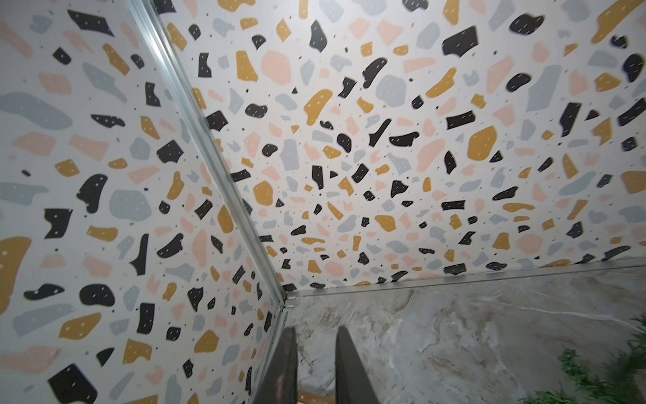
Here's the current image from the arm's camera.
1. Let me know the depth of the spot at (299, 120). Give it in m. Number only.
0.486
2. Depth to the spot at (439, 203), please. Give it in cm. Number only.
54.1
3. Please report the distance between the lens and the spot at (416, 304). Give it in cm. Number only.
57.8
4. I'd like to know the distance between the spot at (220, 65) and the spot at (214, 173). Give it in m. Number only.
0.213
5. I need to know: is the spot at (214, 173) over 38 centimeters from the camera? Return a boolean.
True
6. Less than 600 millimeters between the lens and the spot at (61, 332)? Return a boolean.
True
